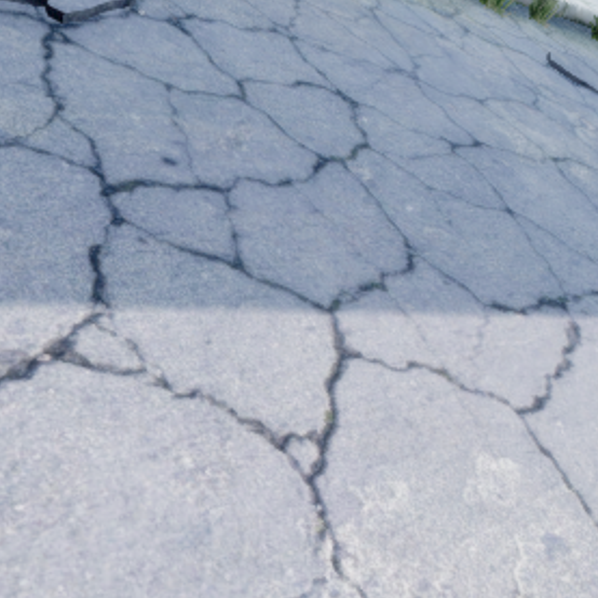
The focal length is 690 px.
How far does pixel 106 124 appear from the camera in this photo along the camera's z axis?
243 cm

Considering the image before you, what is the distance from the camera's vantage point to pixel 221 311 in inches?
76.0

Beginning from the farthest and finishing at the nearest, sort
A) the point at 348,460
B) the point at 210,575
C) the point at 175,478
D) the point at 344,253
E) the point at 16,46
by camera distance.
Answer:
the point at 16,46, the point at 344,253, the point at 348,460, the point at 175,478, the point at 210,575

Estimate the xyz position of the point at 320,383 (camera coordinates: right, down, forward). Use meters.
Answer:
(0.07, 0.23, 1.85)

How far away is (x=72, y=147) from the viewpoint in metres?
2.26

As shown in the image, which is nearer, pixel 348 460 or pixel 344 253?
pixel 348 460

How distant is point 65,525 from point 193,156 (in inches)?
57.8

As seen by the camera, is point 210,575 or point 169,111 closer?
point 210,575

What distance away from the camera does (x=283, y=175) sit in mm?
2611

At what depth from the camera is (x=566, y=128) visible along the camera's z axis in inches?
174

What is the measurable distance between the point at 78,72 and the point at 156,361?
137cm

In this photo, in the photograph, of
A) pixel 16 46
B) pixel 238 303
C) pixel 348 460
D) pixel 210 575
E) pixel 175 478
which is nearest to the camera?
pixel 210 575

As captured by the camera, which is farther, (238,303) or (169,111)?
(169,111)

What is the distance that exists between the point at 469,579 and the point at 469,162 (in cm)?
231

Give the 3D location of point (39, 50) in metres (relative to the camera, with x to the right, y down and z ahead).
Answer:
(-0.89, -0.85, 2.63)

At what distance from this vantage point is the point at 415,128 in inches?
135

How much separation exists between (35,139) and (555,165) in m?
2.77

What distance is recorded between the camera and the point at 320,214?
2501 millimetres

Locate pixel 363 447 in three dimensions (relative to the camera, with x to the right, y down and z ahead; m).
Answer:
(0.17, 0.39, 1.73)

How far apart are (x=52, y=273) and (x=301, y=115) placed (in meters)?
1.55

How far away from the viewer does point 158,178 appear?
2307 millimetres

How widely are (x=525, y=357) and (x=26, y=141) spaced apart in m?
1.71

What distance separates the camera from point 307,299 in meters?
2.11
